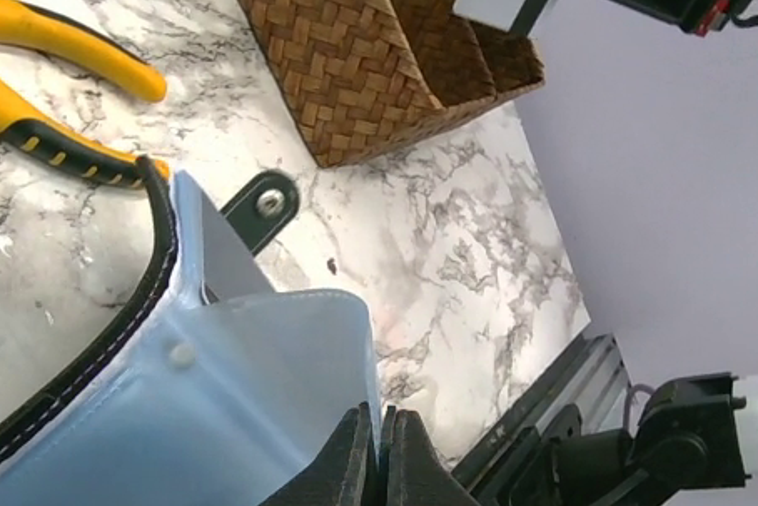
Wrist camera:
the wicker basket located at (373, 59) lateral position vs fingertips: 0.014 metres left.
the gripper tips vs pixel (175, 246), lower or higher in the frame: Lower.
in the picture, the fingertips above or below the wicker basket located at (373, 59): Below.
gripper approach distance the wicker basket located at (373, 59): 0.236 metres.
